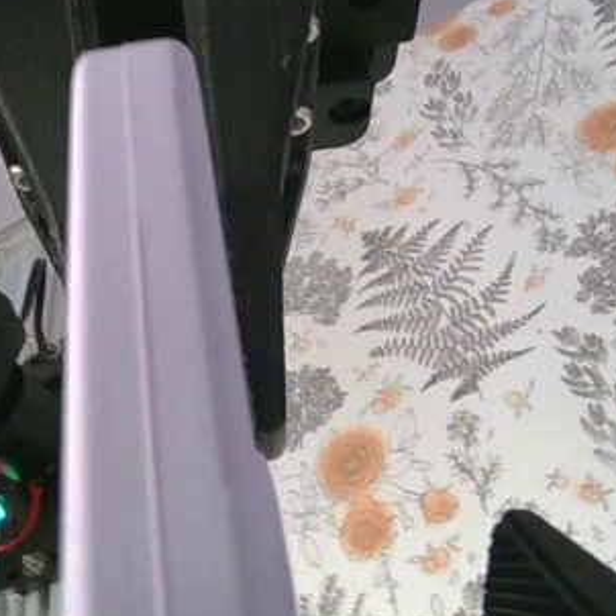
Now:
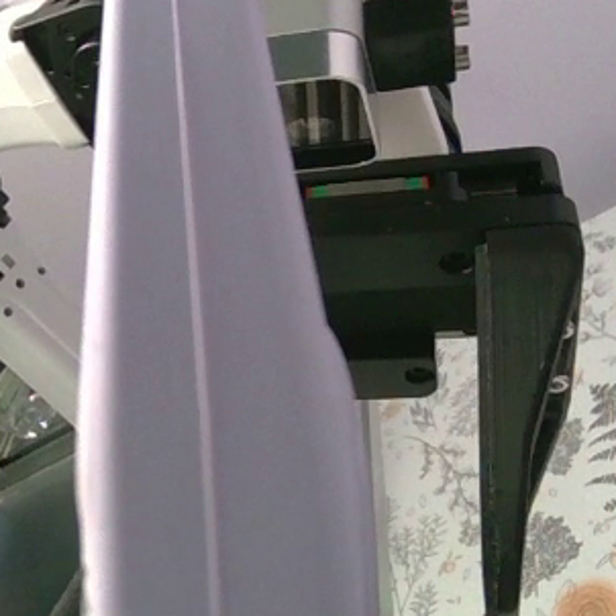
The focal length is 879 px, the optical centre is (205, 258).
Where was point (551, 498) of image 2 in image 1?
[319, 349]
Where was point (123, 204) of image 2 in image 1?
moved
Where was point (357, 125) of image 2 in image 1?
moved
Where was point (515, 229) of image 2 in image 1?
moved
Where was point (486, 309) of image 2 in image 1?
moved
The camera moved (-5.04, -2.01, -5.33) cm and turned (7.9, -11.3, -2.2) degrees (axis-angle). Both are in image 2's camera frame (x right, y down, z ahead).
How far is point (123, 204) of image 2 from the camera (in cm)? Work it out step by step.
Same point in image 1: it moved, so can't triangulate
Depth ≈ 7.9 cm
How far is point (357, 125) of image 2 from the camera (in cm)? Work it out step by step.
Same point in image 1: it moved, so can't triangulate
Depth ≈ 18.0 cm
